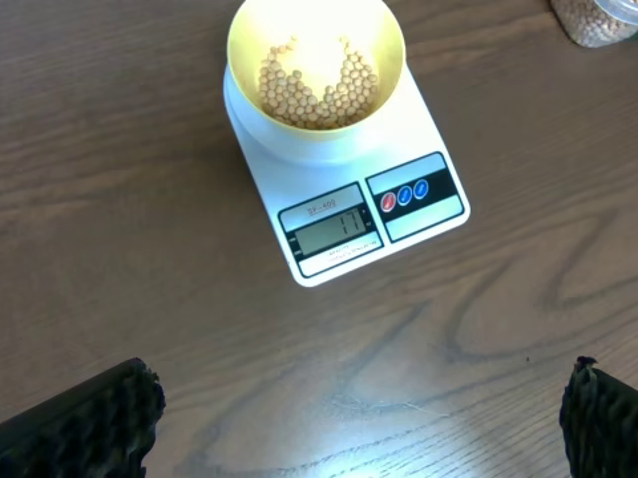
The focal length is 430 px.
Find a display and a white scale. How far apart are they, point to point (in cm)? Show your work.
Display: at (343, 226), depth ≈ 33.3 cm
White scale: at (360, 191), depth ≈ 33.8 cm
Offset across the image ≈ 3.0 cm
Depth offset = 33.8 − 33.3 = 0.5 cm
Distance = √(offset across the image² + depth offset²) = √(3.0² + 0.5²) = 3.0 cm
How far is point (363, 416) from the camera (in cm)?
32.7
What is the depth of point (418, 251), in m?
0.355
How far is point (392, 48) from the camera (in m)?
0.305
